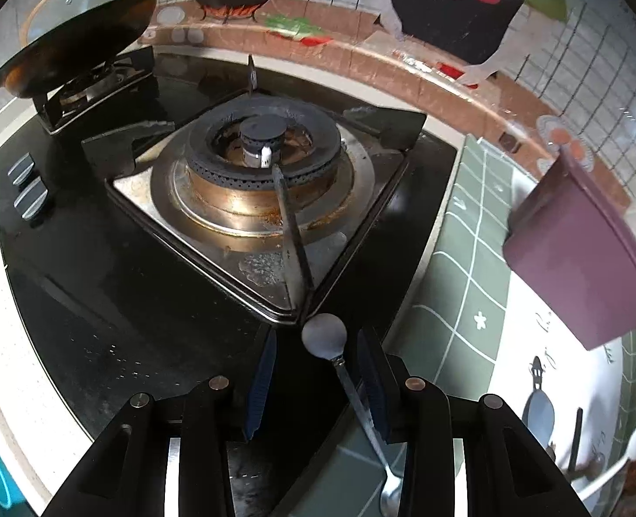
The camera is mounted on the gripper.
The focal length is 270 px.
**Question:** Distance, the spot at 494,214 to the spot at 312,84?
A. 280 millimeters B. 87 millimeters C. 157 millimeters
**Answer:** A

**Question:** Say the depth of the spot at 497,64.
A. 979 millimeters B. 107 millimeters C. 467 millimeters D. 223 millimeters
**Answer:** D

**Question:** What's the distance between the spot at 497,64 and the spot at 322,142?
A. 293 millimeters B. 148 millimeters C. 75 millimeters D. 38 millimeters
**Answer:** A

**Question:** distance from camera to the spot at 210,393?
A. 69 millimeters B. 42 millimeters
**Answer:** A

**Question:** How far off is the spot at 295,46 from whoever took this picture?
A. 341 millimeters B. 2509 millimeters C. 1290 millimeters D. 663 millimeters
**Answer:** A

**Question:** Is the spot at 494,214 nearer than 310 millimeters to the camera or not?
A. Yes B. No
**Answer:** A

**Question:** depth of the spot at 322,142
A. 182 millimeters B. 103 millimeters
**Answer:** A

